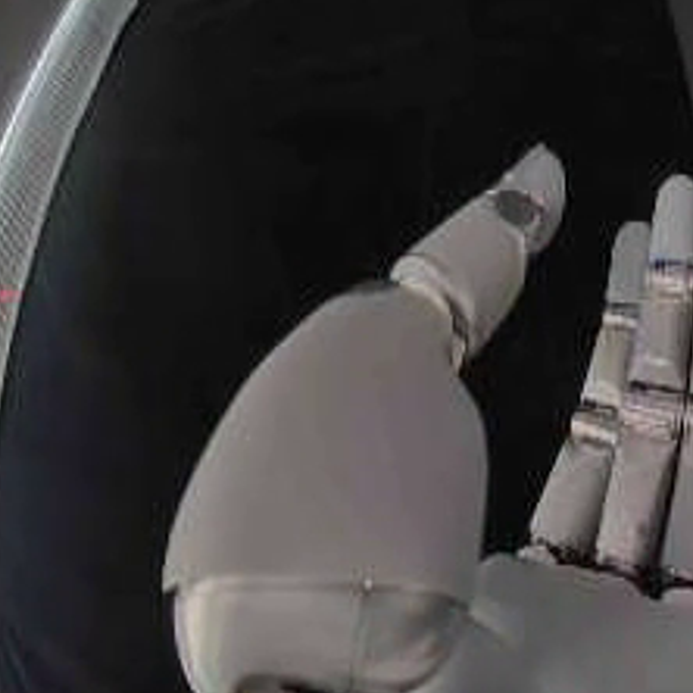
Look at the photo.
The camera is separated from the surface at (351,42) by 97.6 centimeters.
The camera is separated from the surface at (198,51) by 127.4 centimeters.
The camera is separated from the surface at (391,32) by 92.6 centimeters.
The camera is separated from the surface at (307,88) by 98.1 centimeters.
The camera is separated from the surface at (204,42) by 128.3 centimeters.
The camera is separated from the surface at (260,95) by 105.0 centimeters.
